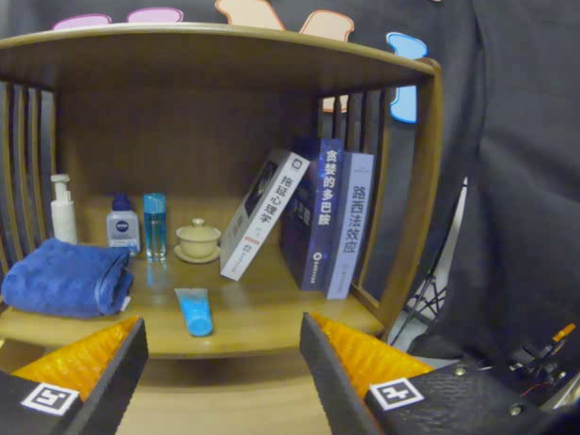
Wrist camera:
pixel of the lidded cup	(x=198, y=240)
far object the spot at pixel (x=69, y=126) vs the folded blue towel	The spot at pixel (x=69, y=126).
Euclidean the spot at pixel (x=458, y=41)–the blue tube at (x=195, y=311)	1154 mm.
